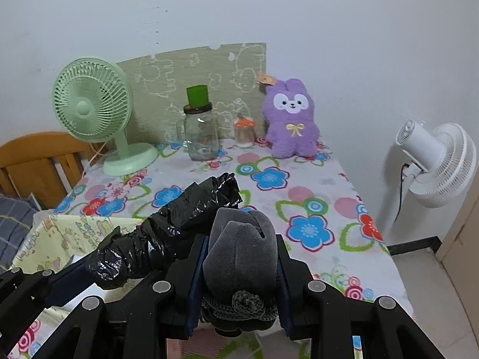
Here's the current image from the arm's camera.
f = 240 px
Prompt: How much is the width of the purple plush, in cm? Tell me briefly.
Response: The true width of the purple plush is 12.0cm.

Prompt: Depth of the green fan from the viewer, in cm? Tell me briefly.
Response: From the viewpoint of this photo, the green fan is 41.9cm away.

